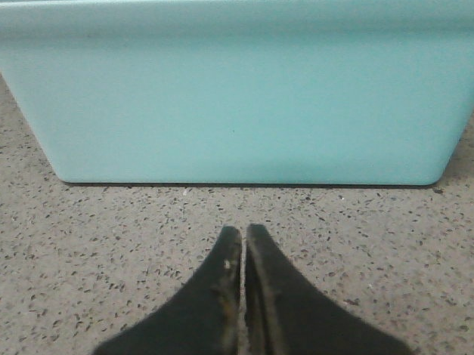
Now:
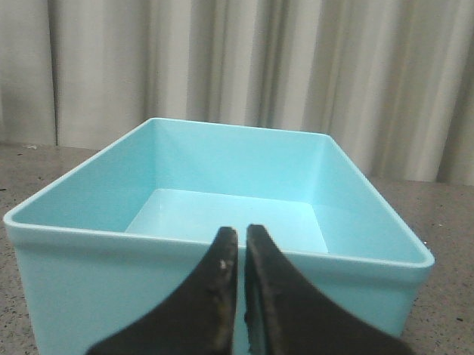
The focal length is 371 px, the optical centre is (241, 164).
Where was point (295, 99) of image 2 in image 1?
out of view
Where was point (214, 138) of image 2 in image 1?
out of view
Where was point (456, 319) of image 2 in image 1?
out of view
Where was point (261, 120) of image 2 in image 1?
out of view
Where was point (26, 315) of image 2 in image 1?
[43, 149]
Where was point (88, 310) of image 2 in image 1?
[94, 114]
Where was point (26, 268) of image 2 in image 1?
[6, 67]
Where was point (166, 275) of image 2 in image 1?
[173, 55]
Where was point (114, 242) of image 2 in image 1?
[98, 13]
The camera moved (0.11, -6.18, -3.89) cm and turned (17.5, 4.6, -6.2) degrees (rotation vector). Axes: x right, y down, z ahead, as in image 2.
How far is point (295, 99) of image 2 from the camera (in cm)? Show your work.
In image 1: out of view, so can't triangulate
Depth ≈ 65.7 cm
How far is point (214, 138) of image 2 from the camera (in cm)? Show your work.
In image 1: out of view, so can't triangulate
Depth ≈ 49.5 cm
